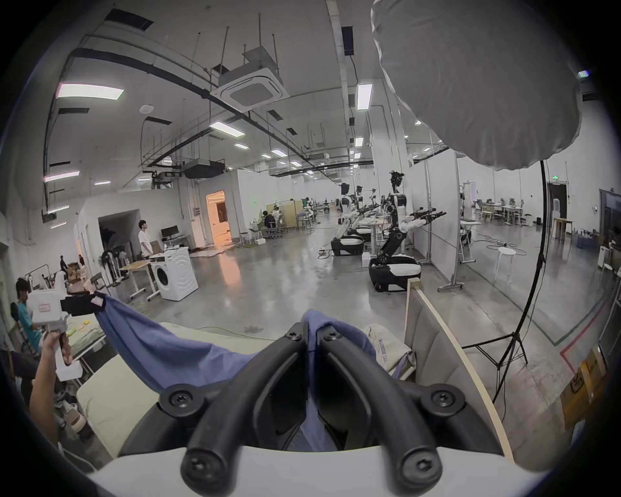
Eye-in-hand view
What's the camera's distance to the beige bag at <383, 350>? Measure in feet. Use a full sentence.

The distance from the camera to the beige bag at <383, 350> is 2.4 feet.

How far from the beige bag at <383, 350> is the point at <343, 307>? Measure in feet. Use a full sentence.

Taking depth into account, the point at <343, 307> and the beige bag at <383, 350> are 4.7 feet apart.

Compare the depth of the point at <343, 307> and the point at <278, 258>. Which is farther? Use a full sentence.

Comparing the point at <278, 258> and the point at <343, 307>, the more distant object is the point at <278, 258>.

What's the distance from my viewpoint to the point at <181, 189>? Measure in feet. Use a full sentence.

Relative to the camera, the point at <181, 189> sits at a depth of 20.8 feet.

distance from camera to the point at <271, 202>? Measure in feet. Use a full sentence.

From the viewpoint of this photo, the point at <271, 202> is 23.9 feet away.

depth check: the point at <417, 244> vs the point at <308, 102>, which is farther
Use a full sentence.

From the camera's viewpoint, the farther of the point at <417, 244> and the point at <308, 102> is the point at <308, 102>.

Could you work out the distance between the point at <181, 189> and the point at <308, 102>? Measure in feet. Use a full sentence.

The vector from the point at <181, 189> to the point at <308, 102> has a length of 20.1 feet.

So how far away from us is the point at <414, 215> in this picture? Measure in feet. Use a full sentence.

The point at <414, 215> appears at a camera distance of 7.0 feet.

